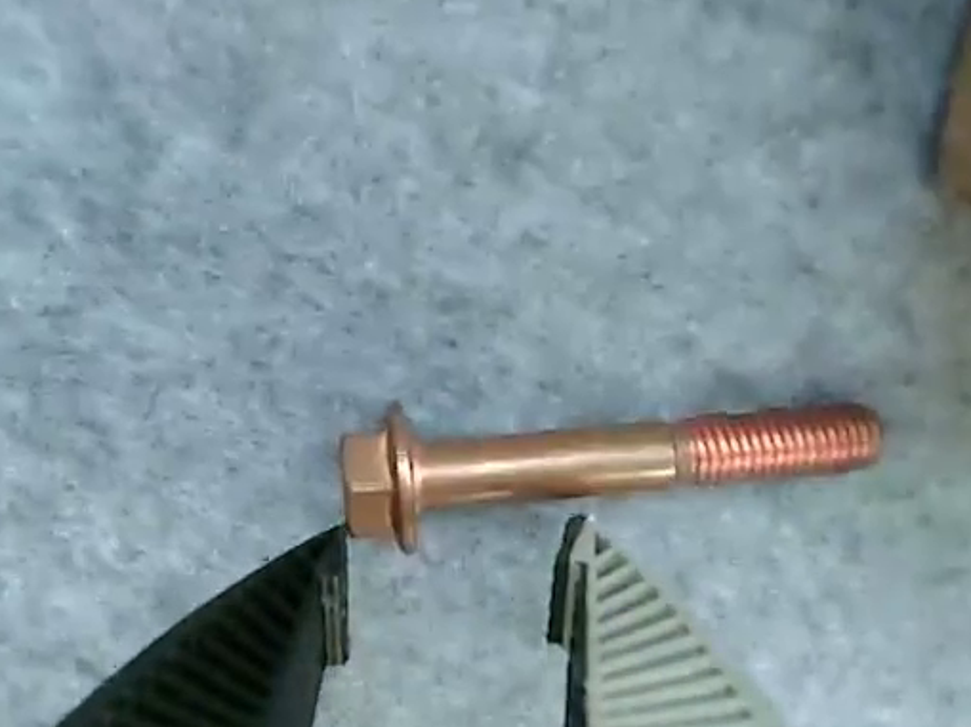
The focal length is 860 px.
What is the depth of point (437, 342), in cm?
11.4
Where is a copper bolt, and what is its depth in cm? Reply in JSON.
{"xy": [601, 462], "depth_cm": 11.3}
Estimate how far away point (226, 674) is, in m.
0.095
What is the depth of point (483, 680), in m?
0.134
